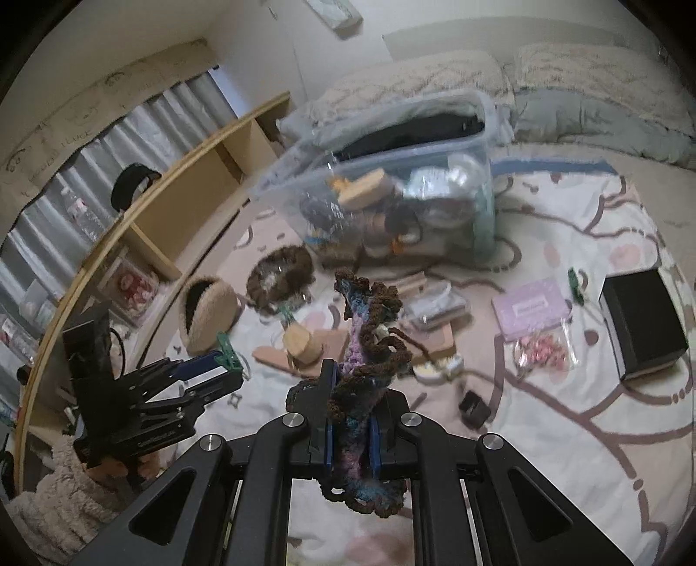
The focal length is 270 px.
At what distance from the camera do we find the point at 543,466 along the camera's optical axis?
0.168 m

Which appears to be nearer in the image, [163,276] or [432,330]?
[432,330]

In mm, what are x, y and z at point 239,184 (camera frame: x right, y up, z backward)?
(-559, 579, -1182)

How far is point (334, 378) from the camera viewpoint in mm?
100

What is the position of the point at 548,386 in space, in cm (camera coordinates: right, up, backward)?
(20.9, -9.1, -21.6)

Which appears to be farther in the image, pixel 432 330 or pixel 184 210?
pixel 184 210

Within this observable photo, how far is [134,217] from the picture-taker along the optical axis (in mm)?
568

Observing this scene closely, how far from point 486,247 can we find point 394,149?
20.7 centimetres

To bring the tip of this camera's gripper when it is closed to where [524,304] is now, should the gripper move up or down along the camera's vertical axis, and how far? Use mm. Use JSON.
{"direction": "up", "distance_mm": 30}

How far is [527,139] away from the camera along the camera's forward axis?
1.726 feet

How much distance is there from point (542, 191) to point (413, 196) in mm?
285

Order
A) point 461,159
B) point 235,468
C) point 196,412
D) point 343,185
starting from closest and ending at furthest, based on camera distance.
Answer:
1. point 235,468
2. point 196,412
3. point 461,159
4. point 343,185

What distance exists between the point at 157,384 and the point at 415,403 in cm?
27.5

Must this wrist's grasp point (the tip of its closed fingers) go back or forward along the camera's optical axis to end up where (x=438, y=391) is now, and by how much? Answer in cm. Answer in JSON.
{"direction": "forward", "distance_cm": 14.1}

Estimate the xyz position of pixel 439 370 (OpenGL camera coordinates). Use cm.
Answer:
(9.6, -7.7, -27.3)

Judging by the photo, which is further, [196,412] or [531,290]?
[531,290]

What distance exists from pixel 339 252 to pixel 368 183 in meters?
0.151

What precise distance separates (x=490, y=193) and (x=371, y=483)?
360 millimetres

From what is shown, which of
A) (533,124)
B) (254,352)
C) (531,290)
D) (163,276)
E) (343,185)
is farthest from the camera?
(163,276)

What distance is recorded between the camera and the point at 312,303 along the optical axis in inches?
18.17

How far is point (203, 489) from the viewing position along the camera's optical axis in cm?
4.5

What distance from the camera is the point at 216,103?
3.342 ft

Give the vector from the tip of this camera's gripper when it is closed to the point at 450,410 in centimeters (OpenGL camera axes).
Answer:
(10.4, -8.0, -12.3)

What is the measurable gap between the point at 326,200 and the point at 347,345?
0.220 meters

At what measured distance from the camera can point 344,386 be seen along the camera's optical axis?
0.275 feet

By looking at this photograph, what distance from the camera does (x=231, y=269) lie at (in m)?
0.630

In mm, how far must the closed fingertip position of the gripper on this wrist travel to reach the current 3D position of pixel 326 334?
256
